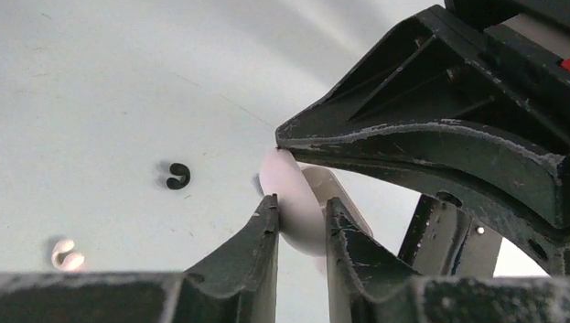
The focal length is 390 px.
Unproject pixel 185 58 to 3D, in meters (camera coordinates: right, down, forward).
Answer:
(-0.112, -0.117, 0.451)

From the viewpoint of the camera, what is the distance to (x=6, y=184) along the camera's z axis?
0.36m

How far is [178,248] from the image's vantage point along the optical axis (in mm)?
391

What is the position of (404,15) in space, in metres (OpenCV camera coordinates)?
(0.187, -0.228, 0.596)

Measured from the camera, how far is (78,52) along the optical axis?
414 mm

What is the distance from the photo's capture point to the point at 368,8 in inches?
22.56

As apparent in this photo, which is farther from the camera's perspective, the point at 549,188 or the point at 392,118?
the point at 392,118

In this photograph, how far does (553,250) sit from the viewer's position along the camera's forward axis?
0.10 meters

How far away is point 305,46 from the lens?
51.4cm

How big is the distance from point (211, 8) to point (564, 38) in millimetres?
449

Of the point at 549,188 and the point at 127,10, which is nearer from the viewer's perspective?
the point at 549,188

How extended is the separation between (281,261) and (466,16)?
0.11 m

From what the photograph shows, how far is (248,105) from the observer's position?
1.512ft

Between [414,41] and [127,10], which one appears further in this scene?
[127,10]

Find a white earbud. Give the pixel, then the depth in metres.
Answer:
(66, 254), 0.359 metres

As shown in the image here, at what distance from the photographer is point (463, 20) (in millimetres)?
139

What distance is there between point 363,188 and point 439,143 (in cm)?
37.0

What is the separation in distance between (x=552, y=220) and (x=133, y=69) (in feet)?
1.38

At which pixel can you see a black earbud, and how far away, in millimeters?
(178,176), 409 millimeters
